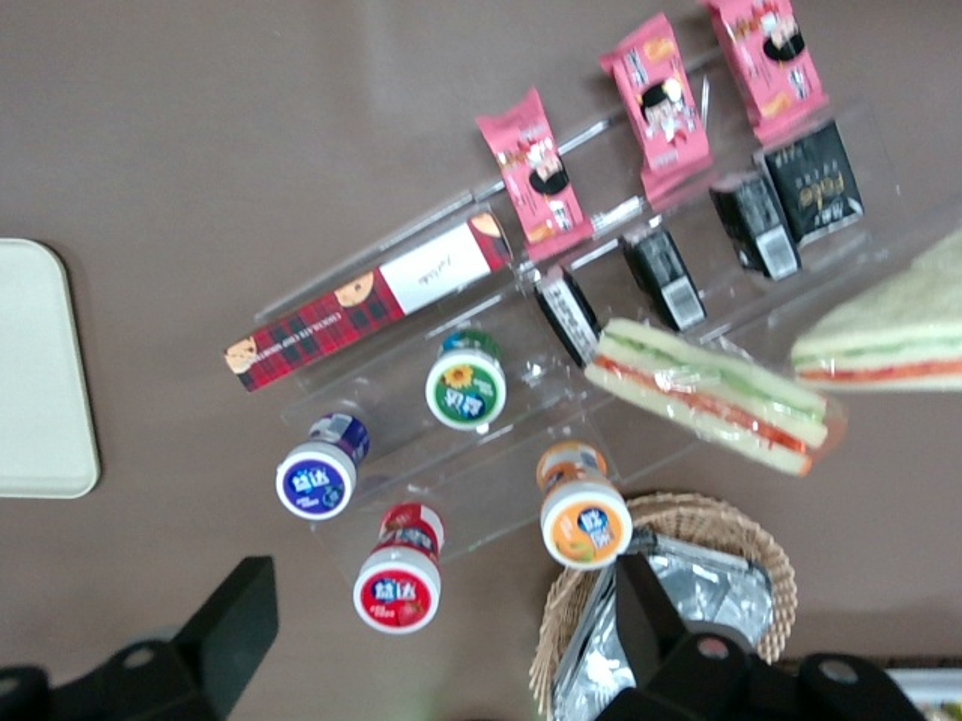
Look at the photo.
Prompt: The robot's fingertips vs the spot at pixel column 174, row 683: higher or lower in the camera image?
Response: Higher

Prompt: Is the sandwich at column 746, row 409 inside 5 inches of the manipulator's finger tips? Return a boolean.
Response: False

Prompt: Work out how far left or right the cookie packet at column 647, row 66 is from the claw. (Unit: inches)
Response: Right 5.0 inches

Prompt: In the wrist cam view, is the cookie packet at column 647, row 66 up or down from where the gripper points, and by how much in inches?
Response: Up 9.3 inches

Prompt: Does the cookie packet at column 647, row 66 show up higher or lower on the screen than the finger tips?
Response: Higher

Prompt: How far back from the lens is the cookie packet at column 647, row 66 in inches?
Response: 17.0 inches

